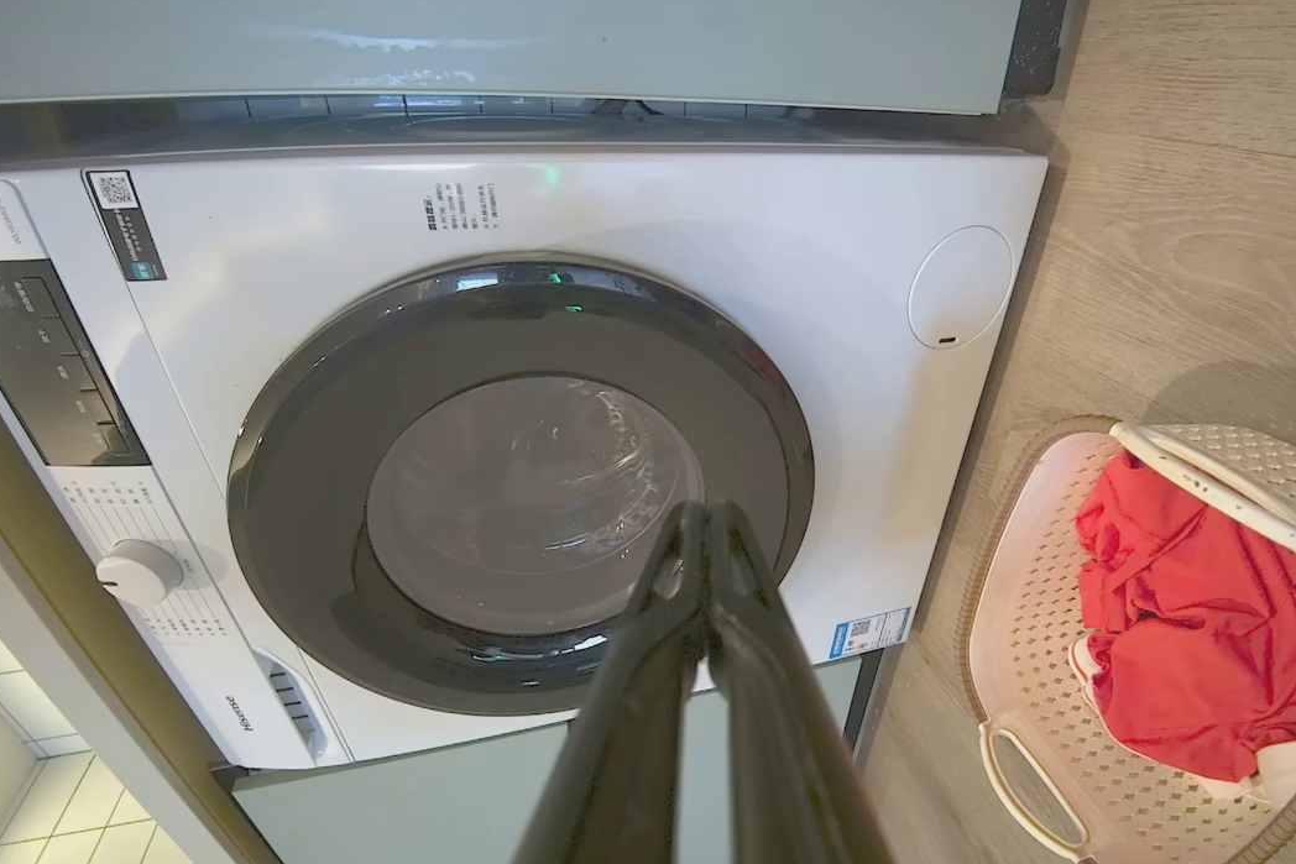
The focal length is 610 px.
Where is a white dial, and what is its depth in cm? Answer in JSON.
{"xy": [140, 570], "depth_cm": 46.0}
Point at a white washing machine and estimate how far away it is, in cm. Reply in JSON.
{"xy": [376, 350], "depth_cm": 41.2}
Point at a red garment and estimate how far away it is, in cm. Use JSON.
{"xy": [1223, 650], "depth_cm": 36.4}
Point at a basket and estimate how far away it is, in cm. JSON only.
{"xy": [1019, 619], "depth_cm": 50.1}
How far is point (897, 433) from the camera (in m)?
0.61
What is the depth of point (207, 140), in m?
0.39
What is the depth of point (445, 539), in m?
0.55
